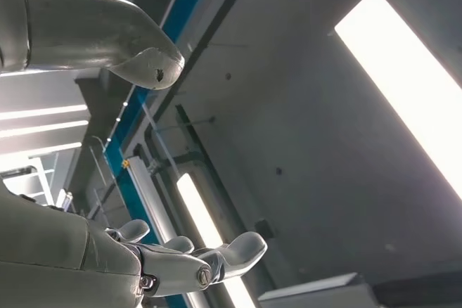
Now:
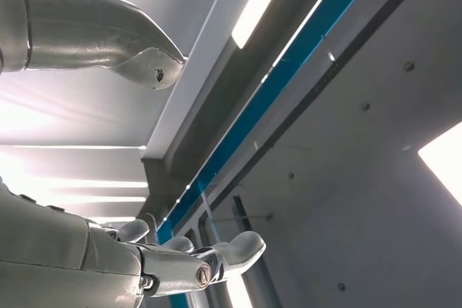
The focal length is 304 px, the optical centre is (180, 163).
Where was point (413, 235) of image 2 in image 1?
[334, 115]
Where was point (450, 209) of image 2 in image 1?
[364, 86]
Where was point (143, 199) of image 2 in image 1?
[86, 122]
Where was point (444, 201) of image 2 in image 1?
[359, 80]
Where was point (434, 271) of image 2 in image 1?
[350, 142]
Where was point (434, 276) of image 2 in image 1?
[350, 146]
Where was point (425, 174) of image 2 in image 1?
[345, 56]
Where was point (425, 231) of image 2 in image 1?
[344, 109]
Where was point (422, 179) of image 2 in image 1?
[343, 62]
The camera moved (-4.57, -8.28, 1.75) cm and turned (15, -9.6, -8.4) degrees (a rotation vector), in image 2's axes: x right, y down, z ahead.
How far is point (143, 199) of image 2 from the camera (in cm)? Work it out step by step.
Same point in image 1: (86, 122)
Lens distortion: small
With the camera's turn undone = (86, 122) rotated by (-15, 9.6, 8.4) degrees = (141, 193)
Parallax in y = 193 − 199 = -6 px, too small to triangulate
Estimated depth ≈ 409.4 cm
